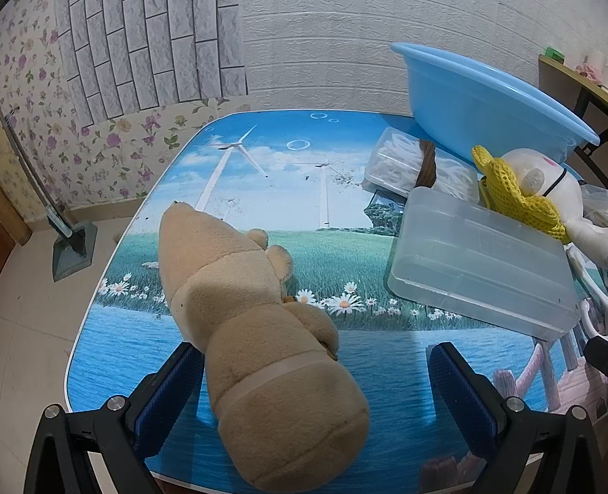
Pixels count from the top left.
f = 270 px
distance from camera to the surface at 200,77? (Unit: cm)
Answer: 61.4 centimeters
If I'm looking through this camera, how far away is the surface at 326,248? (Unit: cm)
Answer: 15.0 centimeters
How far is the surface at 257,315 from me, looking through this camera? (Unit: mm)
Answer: 79 millimeters
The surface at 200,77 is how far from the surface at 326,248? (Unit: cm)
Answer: 73.7 centimeters
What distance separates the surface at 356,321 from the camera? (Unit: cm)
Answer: 12.0 centimeters
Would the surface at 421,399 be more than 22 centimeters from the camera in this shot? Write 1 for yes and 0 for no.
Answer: 0
